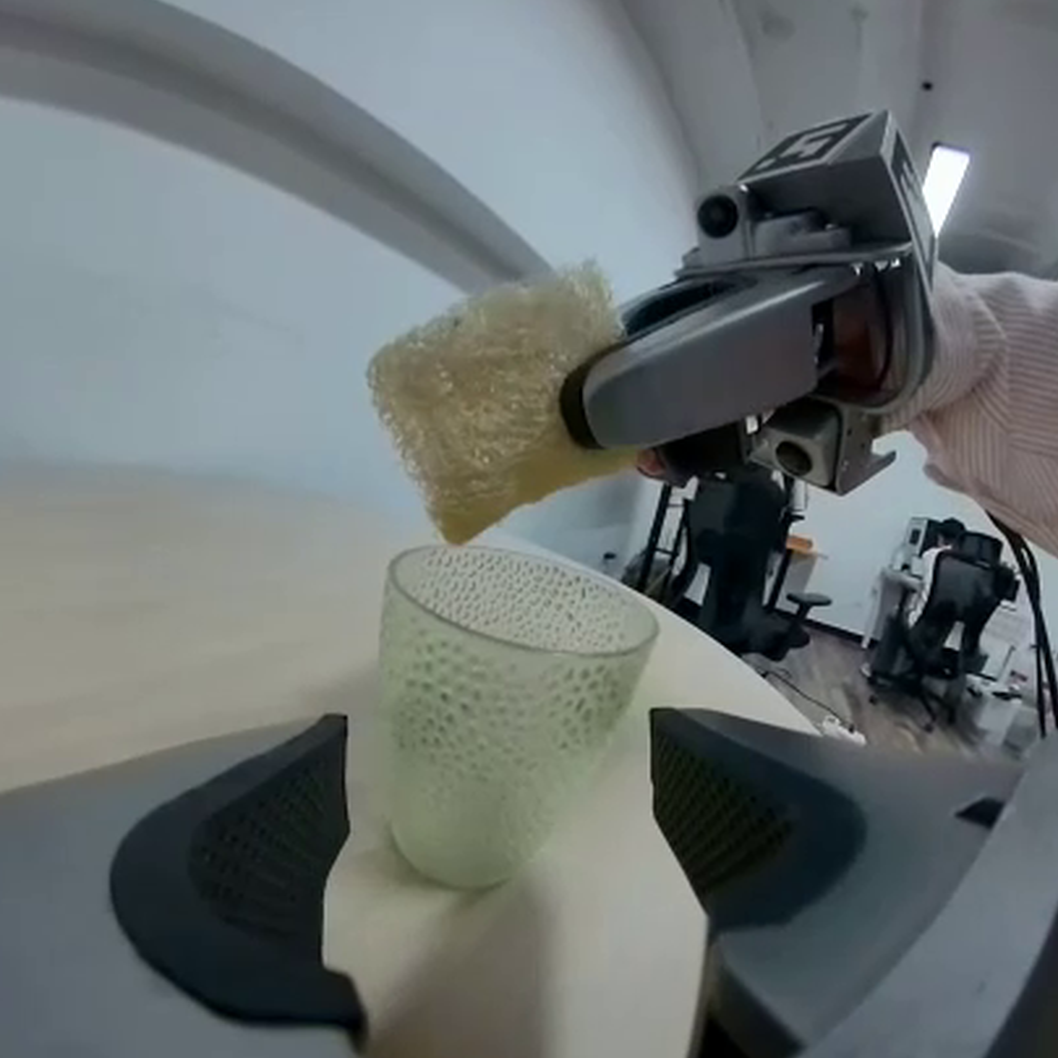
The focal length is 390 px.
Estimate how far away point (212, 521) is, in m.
0.383
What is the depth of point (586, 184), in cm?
101.0
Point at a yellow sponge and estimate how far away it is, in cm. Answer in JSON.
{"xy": [484, 395], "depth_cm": 9.6}
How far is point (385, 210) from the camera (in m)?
0.718
